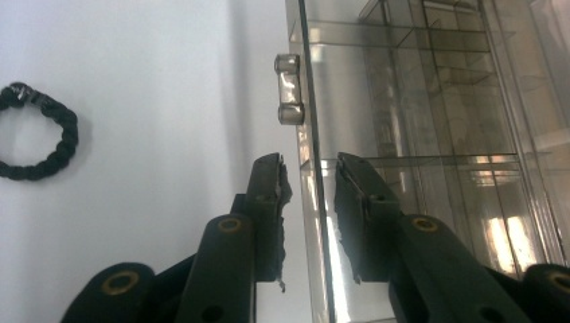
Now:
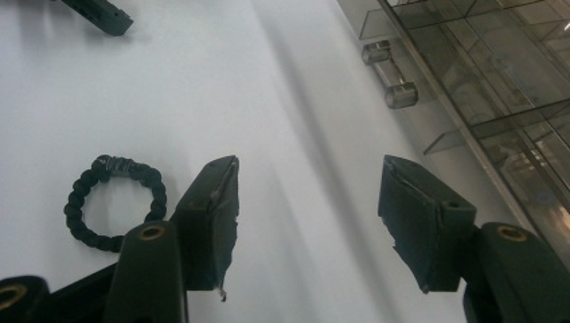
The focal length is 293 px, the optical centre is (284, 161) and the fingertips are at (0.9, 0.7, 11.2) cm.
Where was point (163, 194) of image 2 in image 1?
[73, 137]
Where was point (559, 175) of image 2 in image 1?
[422, 206]
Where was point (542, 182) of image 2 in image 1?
[413, 205]
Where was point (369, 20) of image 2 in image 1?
[296, 28]
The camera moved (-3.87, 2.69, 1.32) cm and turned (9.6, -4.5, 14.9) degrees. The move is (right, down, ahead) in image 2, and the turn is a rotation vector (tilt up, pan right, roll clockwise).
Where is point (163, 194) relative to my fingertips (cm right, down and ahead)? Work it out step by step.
Same point in image 1: (73, 137)
Lens distortion: small
Without the rotation = (73, 137) rotated by (-9.6, 4.5, -14.9) degrees = (110, 236)
Shift in x = 110 − 163 = -53 px
Pixels from centre = 110 − 284 = -174 px
Depth = (focal length × move right − pixels from centre × move ahead) / shift = (293 × (-3.87) − (-174) × 1.32) / (-53) = (-1133.91 − (-229.68)) / (-53) = -904.23 / (-53) = 17.1 cm
Right of the camera = (x − centre x) × depth / focal length = (163 − 284) × 17.1 / 293 = -7.1 cm
Down from the camera = (y − centre y) × depth / focal length = (194 − 161) × 17.1 / 293 = 1.9 cm
Offset = (right, down, depth) − fingertips = (-7.1, 1.9, 17.1) − (0.9, 0.7, 11.2) = (-8.0, 1.2, 5.9) cm
Between the fingers? no
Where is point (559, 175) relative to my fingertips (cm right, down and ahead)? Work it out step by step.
Same point in image 1: (422, 206)
Lens distortion: small
Without the rotation = (422, 206) rotated by (-9.6, 4.5, -14.9) degrees = (470, 217)
Shift in x = 470 − 559 = -89 px
Pixels from centre = 470 − 284 = 186 px
Depth = (focal length × move right − pixels from centre × move ahead) / shift = (293 × (-3.87) − 186 × 1.32) / (-89) = (-1133.91 − 245.52) / (-89) = -1379.43 / (-89) = 15.5 cm
Right of the camera ≈ 14.7 cm
Down from the camera ≈ 0.8 cm
Offset = (right, down, depth) − fingertips = (14.7, 0.8, 15.5) − (0.9, 0.7, 11.2) = (13.8, 0.1, 4.3) cm
Between the fingers? no
